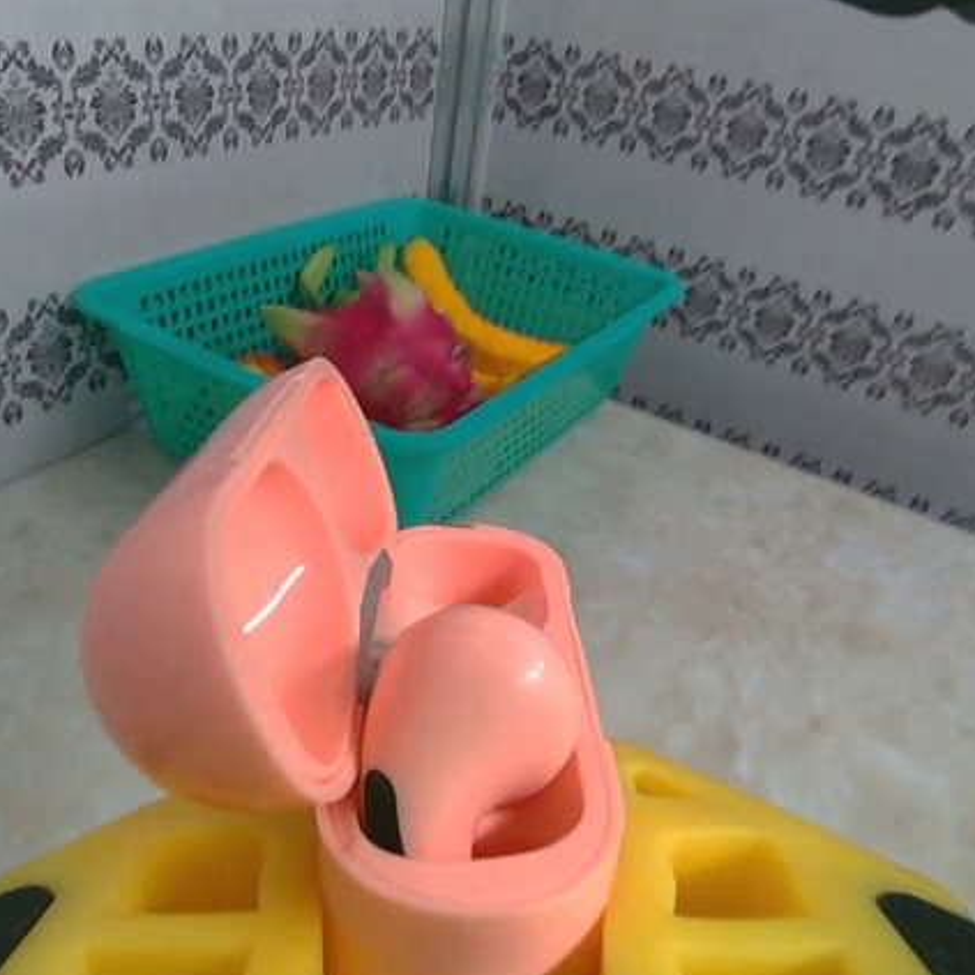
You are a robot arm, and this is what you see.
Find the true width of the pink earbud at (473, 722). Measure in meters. The span of the pink earbud at (473, 722) from edge to edge is 0.014 m.
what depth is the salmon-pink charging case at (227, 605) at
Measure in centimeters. The range from the camera to the salmon-pink charging case at (227, 605) is 5.5 cm.
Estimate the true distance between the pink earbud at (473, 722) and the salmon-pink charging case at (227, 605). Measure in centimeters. The distance of the pink earbud at (473, 722) from the salmon-pink charging case at (227, 605) is about 1.8 cm.
